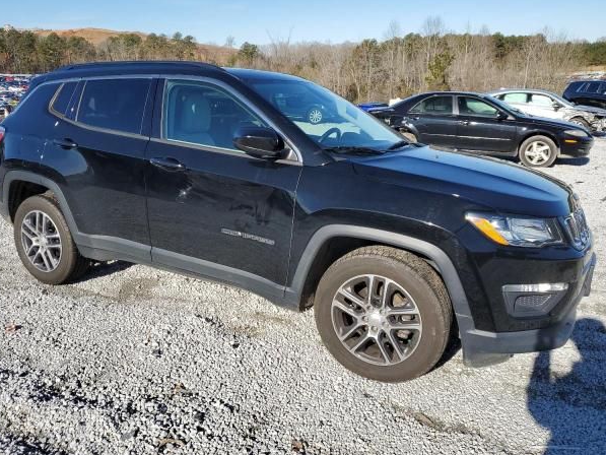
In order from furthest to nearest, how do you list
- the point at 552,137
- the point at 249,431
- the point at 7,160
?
the point at 552,137 → the point at 7,160 → the point at 249,431

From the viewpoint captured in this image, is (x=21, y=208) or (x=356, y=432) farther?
(x=21, y=208)

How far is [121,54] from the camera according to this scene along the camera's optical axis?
45.9m

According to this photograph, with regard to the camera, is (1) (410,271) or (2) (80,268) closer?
(1) (410,271)

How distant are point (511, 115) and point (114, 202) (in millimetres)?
9394

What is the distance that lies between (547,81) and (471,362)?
37.3m

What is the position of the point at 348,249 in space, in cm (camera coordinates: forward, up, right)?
(314, -14, 29)

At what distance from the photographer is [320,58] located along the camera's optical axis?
111ft

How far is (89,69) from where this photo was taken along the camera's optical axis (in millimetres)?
3995

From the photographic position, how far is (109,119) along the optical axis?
375cm

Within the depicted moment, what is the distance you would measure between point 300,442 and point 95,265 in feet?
10.1

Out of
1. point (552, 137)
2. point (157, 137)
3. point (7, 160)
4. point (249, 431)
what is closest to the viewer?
point (249, 431)

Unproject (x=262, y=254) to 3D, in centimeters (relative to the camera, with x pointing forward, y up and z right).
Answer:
(315, -17, -26)

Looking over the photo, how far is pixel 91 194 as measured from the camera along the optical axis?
12.3ft

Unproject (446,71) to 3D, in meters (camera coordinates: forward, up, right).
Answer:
(30.05, 9.42, 8.65)

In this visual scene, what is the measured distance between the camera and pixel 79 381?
2.93 m

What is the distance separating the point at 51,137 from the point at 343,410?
10.1ft

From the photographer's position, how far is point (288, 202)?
2.99m

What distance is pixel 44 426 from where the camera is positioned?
8.32 feet

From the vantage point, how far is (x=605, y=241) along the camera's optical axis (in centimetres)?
565

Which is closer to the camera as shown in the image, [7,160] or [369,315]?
[369,315]

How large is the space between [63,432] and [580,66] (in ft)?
153

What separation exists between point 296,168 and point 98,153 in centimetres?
164
